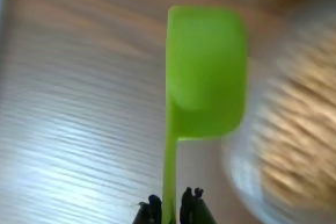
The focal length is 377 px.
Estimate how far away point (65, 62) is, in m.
0.239
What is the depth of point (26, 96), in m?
0.246
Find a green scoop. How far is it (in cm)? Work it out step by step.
Location: (203, 70)
Edges: (168, 115), (243, 117)
Apparent size = √((243 - 168)² + (117 - 115)²) = 75 px
Physical size ≈ 2.2 cm
Depth = focal length × physical size / apparent size = 377 × 2.2 / 75 = 11.1 cm
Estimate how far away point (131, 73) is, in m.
0.239
